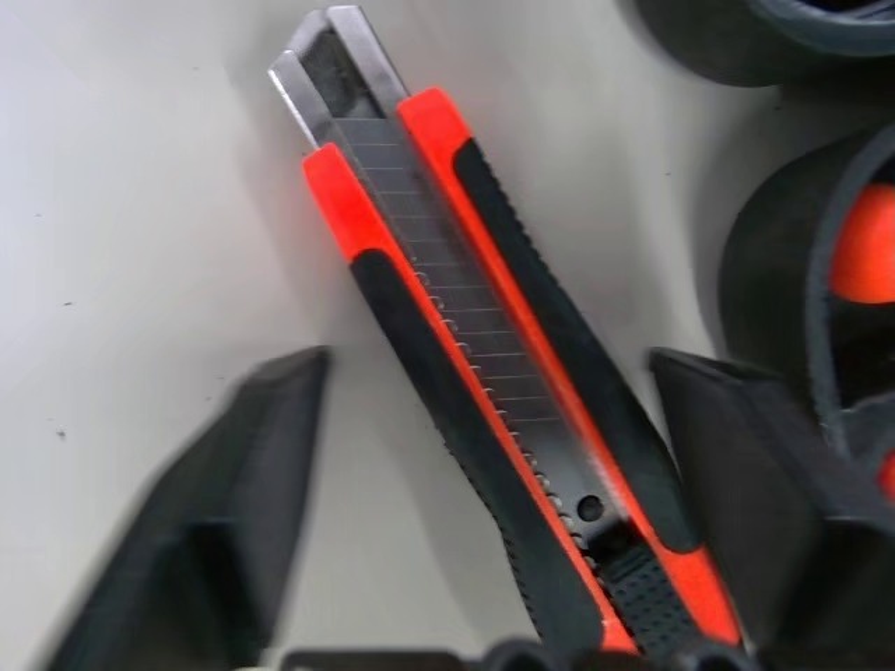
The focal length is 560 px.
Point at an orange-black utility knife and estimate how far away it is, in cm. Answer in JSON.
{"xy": [536, 413], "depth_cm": 9.6}
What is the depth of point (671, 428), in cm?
9.8
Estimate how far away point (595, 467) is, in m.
0.097
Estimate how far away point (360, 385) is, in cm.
10.0
